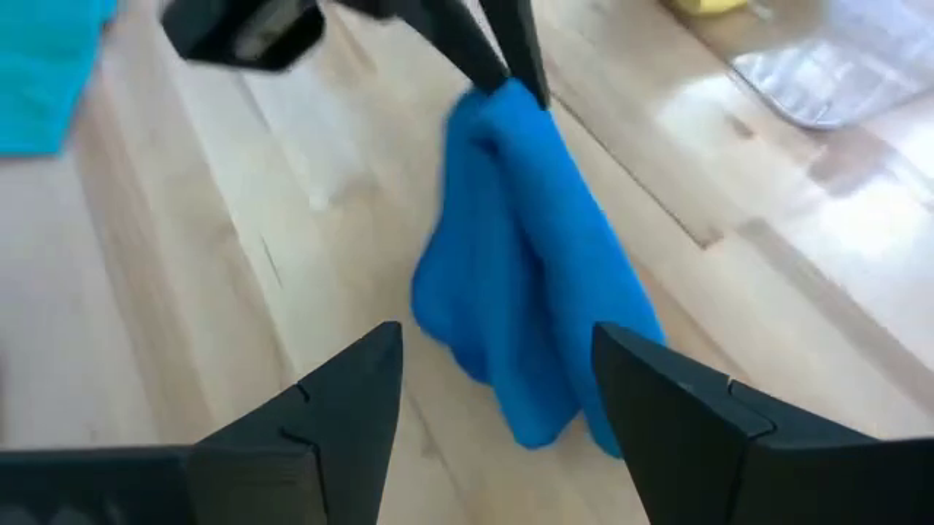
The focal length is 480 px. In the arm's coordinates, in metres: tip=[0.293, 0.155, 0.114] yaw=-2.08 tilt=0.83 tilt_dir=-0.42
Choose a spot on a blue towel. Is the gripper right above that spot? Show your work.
Blue towel: at (523, 274)
Where the gripper would land: (510, 408)
Gap right in the picture ≈ 0.006 m
Gap up in the picture ≈ 0.038 m
Picture right, in the arm's axes = (cos(yaw), sin(yaw)) = (cos(-2.08), sin(-2.08)) = (-0.487, -0.873)
Picture up, in the arm's axes = (-sin(yaw), cos(yaw)) = (0.873, -0.487)
Move = gap right * picture right + gap up * picture up = 0.006 * (-0.487, -0.873) + 0.038 * (0.873, -0.487) = (0.030, -0.024) m
Target = tip + move = (0.293, 0.155) + (0.030, -0.024) = (0.323, 0.131) m
Length of the move = sqrt(0.030^2 + (-0.024)^2) = 0.038 m
Lined up (within 0.02 m)? 0.038 >= 0.02, so no
